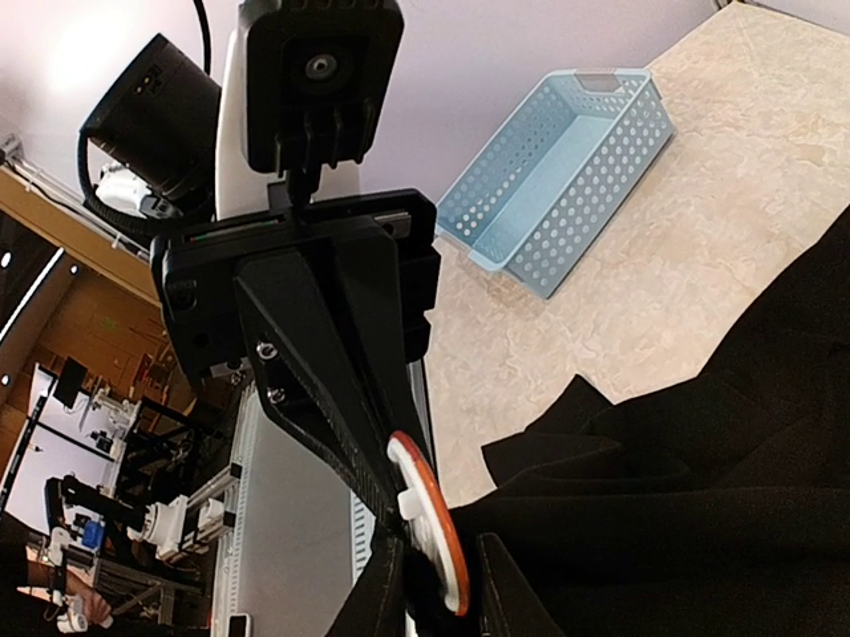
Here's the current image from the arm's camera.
Question: Does dragging the cloth seen at column 733, row 471 rightward take it away from the middle of the image?
Answer: Yes

Question: If the image were cropped to keep only x < width / 2, would the part of the cloth seen at column 733, row 471 be cut out?
Answer: Yes

